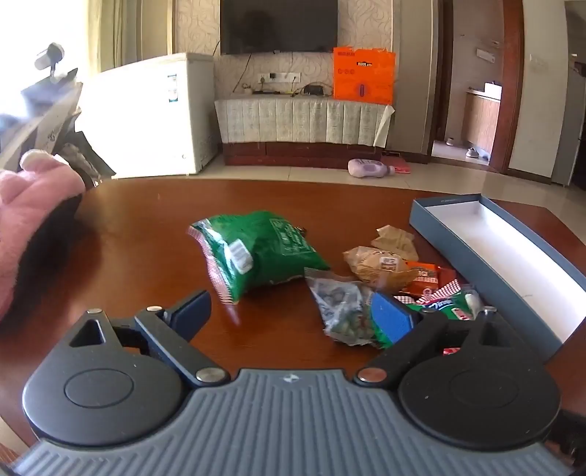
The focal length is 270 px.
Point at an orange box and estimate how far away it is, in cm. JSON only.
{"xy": [363, 73], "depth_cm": 160.0}
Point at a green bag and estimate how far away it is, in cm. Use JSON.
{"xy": [253, 250], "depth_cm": 26.2}
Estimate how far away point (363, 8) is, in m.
1.671
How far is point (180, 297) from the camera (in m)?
0.284
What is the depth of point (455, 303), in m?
0.205
